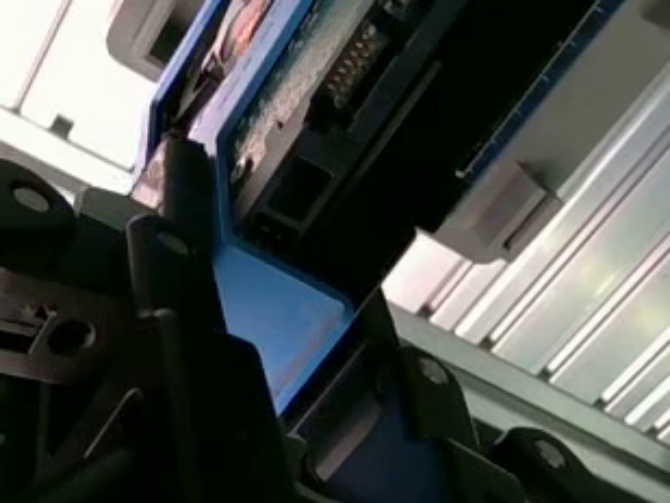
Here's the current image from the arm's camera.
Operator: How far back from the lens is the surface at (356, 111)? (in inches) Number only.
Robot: 5.1
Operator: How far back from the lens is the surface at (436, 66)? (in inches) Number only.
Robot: 4.9
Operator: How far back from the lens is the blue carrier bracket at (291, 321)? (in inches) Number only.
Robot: 5.3
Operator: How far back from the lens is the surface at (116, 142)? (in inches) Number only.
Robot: 14.6
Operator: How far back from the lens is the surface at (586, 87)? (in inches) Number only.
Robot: 15.1
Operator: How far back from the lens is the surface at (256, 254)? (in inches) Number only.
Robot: 5.1
